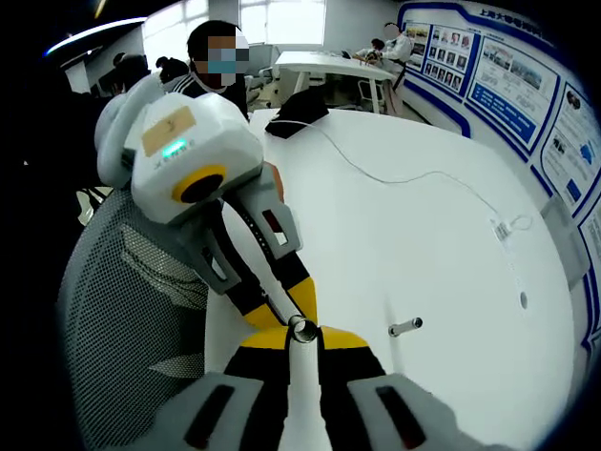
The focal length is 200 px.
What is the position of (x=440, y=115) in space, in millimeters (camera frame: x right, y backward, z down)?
(2070, -2147, -1677)

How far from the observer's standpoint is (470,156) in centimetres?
50.0

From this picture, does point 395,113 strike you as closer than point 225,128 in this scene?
No

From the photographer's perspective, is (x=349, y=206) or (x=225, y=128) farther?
(x=349, y=206)

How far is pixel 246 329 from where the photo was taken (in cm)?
20.7

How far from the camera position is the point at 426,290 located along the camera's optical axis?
236 mm

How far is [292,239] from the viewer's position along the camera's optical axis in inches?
5.50

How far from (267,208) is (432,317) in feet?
0.838

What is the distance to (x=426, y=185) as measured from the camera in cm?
37.1

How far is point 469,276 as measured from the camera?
24.4cm

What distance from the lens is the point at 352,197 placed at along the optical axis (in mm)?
336

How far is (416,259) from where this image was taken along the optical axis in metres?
0.265

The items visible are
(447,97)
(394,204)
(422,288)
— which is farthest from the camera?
(447,97)

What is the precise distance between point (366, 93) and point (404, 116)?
1.298m

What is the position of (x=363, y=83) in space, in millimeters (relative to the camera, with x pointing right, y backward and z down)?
(659, -1677, -1521)

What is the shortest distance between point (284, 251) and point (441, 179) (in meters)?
0.448

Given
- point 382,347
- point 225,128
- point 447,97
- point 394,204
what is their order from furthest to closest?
point 447,97 → point 394,204 → point 382,347 → point 225,128

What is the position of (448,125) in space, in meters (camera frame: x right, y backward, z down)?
(2.089, -2.026, -1.458)

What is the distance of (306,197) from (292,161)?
0.108m

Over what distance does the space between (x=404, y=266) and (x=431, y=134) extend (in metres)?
0.569

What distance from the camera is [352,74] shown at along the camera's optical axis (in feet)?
4.799

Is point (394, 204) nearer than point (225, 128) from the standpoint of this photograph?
No

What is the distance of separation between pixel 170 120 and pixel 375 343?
26.9 centimetres
